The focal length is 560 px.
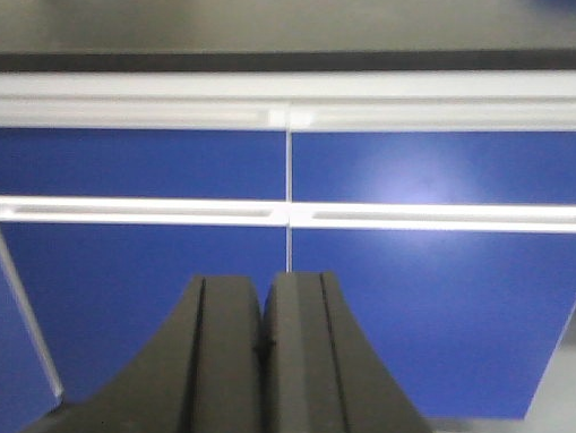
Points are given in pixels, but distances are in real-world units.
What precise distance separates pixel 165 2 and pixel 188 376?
24.53 inches

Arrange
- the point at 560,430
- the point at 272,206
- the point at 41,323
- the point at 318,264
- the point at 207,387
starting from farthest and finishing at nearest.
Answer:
the point at 560,430 → the point at 41,323 → the point at 318,264 → the point at 272,206 → the point at 207,387

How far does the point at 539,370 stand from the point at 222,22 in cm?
69.0

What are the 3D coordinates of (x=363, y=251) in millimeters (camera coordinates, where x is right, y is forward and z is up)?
(98, 729, -44)

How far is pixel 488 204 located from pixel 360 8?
276mm

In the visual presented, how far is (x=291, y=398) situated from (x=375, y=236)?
637 millimetres

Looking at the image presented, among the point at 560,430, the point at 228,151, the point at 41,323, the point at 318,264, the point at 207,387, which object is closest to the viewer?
the point at 207,387

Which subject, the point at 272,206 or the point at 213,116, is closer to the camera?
the point at 213,116

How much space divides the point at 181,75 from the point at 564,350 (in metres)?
1.018

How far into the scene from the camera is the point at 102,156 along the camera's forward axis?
0.642 metres

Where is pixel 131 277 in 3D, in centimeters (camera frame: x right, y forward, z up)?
(-21.5, 76.7, -8.4)

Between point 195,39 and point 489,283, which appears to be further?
point 489,283

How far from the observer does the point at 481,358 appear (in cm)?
86.2

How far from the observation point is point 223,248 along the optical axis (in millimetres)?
727

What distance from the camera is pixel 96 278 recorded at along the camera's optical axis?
0.772m

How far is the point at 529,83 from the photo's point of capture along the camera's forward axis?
0.556m

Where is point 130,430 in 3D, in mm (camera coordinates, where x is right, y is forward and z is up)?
(-20, 73, -27)

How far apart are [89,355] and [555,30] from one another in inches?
30.74

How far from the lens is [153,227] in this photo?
0.708 m

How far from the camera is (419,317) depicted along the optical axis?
80.8 centimetres

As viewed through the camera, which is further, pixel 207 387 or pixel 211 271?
pixel 211 271

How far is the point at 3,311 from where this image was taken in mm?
795

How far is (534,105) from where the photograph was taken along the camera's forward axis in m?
0.584
